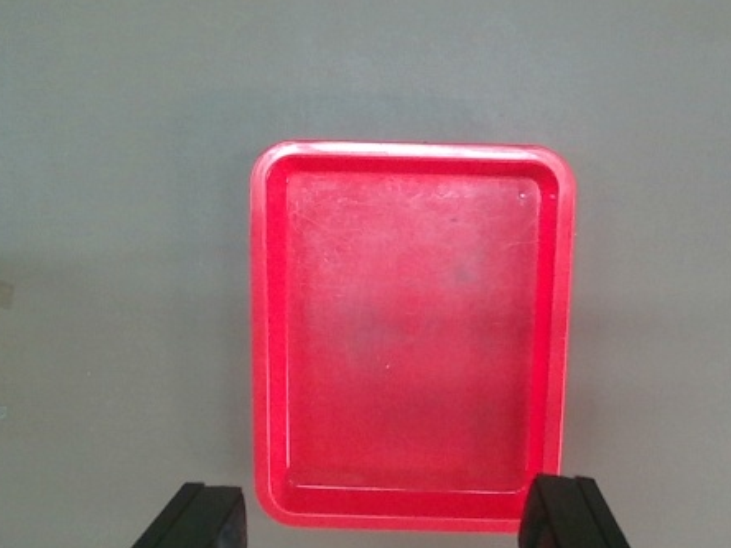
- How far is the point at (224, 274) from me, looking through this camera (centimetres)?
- 57.4cm
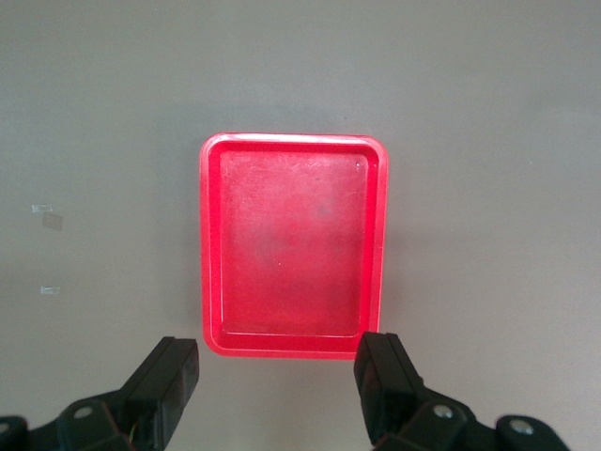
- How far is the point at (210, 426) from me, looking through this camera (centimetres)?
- 60.5cm
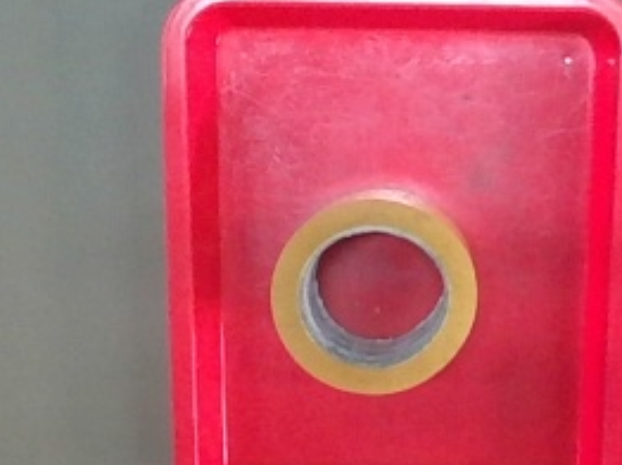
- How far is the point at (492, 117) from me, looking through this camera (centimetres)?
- 52.2cm
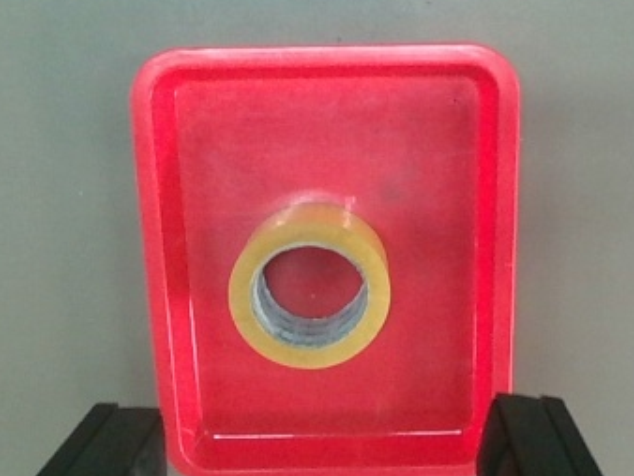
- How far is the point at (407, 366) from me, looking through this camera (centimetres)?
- 57.2cm
